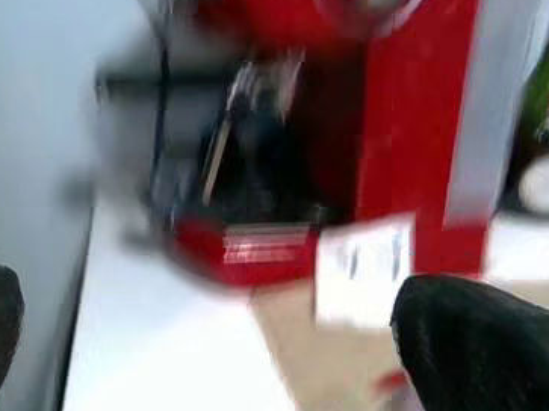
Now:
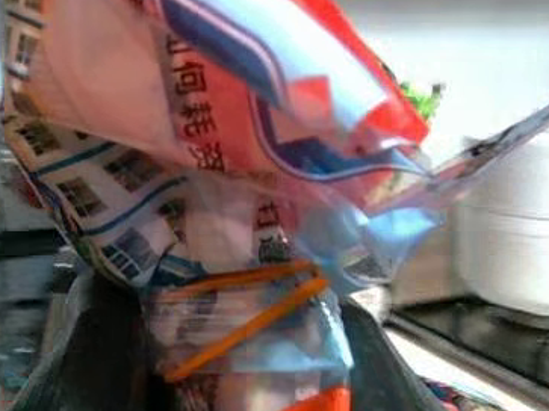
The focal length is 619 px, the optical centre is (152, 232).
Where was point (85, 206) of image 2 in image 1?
moved
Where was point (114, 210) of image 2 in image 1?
moved
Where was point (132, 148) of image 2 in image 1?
moved
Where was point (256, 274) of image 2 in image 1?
moved
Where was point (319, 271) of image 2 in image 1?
moved
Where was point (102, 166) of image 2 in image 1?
moved
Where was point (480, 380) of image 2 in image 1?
out of view
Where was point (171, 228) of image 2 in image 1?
moved
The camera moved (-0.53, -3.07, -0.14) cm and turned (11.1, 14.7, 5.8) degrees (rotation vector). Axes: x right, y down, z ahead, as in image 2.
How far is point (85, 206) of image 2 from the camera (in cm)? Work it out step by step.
In image 1: it moved, so can't triangulate
Depth ≈ 6.9 cm
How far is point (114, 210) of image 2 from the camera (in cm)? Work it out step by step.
In image 1: it moved, so can't triangulate
Depth ≈ 6.8 cm
